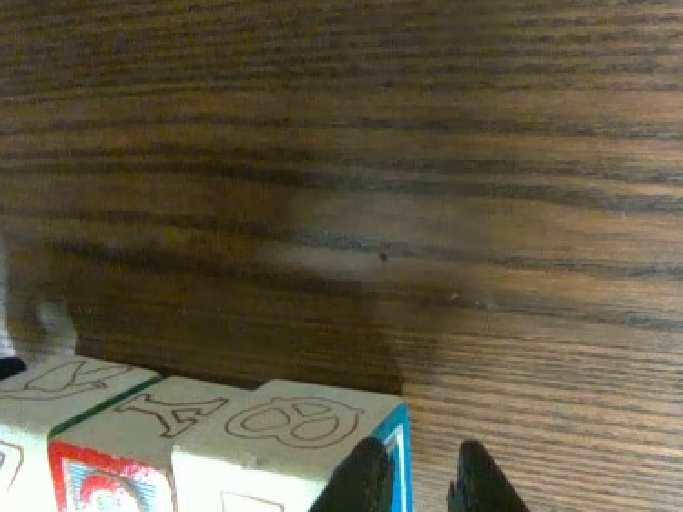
How far back from the lens is point (625, 511)? Use a full sentence.
Point (625, 511) appears at a camera distance of 104 mm.
How far away from the viewer does point (580, 252) sit? Use a full sentence.
Point (580, 252) is at a depth of 92 mm.
Which is closer to where the photo was taken from, point (294, 480) or point (77, 436)? Use a full sentence.
In this photo, of point (294, 480) and point (77, 436), the one closer to the camera is point (294, 480).
what is distance of point (483, 383) to the camera
Use a full sentence.
The estimated depth of point (483, 383) from the camera is 108 mm.
From point (77, 436), how far is point (580, 252)? Use a full sentence.
Between point (77, 436) and point (580, 252), the distance is 97 mm.
Check: point (388, 272) nearer than 250 mm to camera?
Yes
